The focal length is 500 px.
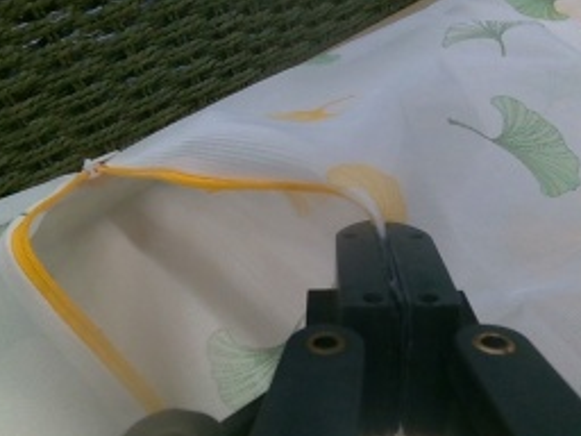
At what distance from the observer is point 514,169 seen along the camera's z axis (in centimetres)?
20.8

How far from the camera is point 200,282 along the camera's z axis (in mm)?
188

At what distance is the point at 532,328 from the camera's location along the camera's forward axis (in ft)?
0.529

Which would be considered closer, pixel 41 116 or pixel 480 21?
pixel 41 116

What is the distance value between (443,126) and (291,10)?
12.8 cm

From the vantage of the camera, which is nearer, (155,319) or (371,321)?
(371,321)

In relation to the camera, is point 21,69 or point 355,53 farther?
point 355,53

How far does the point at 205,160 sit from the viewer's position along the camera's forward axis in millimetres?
166

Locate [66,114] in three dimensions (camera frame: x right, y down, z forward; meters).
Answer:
(-0.110, -0.051, 0.257)

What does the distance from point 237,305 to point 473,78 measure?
17.0 cm

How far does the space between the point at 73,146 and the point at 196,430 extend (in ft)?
0.784

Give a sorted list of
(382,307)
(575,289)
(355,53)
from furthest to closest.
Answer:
(355,53)
(575,289)
(382,307)

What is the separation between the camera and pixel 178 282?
192 mm

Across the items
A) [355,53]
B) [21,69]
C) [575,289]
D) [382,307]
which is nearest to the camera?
[382,307]

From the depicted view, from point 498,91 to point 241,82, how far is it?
14.6 centimetres

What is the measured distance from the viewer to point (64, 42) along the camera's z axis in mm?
240

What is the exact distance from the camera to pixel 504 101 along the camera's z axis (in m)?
0.237

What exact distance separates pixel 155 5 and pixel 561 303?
8.99 inches

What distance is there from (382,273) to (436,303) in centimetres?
1.4

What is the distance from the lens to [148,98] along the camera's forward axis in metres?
0.274

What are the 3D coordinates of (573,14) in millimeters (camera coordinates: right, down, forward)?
(180, -129, 301)

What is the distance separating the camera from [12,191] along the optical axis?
261 millimetres

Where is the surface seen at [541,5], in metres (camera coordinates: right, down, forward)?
(0.165, -0.140, 0.314)
